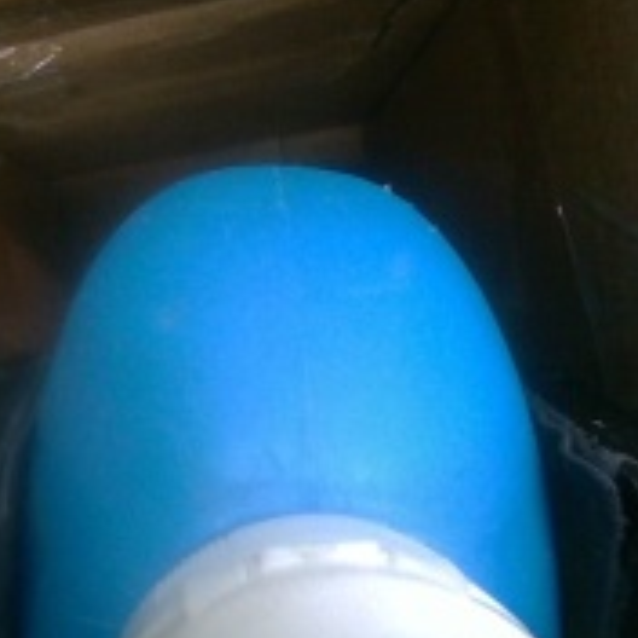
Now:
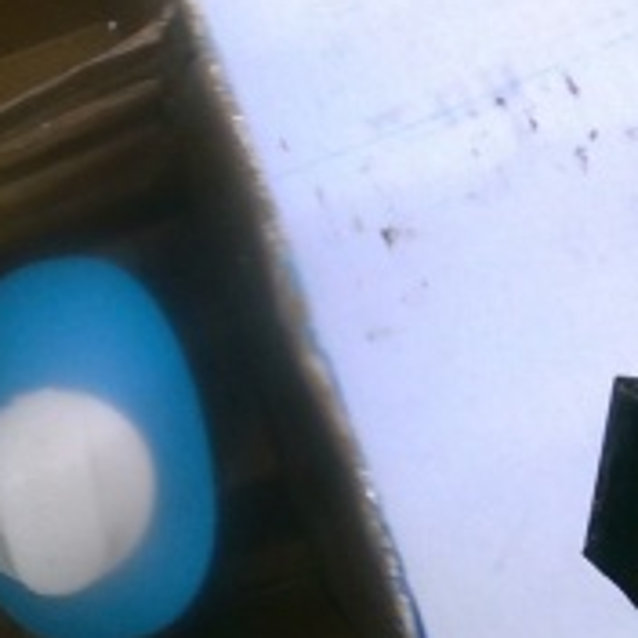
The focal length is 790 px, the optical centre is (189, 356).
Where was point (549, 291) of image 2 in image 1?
out of view
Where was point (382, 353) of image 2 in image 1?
hidden
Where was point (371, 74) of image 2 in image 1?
out of view
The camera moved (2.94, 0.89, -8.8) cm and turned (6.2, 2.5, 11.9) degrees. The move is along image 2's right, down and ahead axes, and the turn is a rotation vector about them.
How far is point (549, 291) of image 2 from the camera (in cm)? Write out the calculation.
Same point in image 1: out of view, so can't triangulate
Depth by eye ≈ 32.8 cm
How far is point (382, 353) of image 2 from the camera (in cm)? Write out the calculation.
Same point in image 1: hidden, so can't triangulate
Depth by eye ≈ 32.6 cm
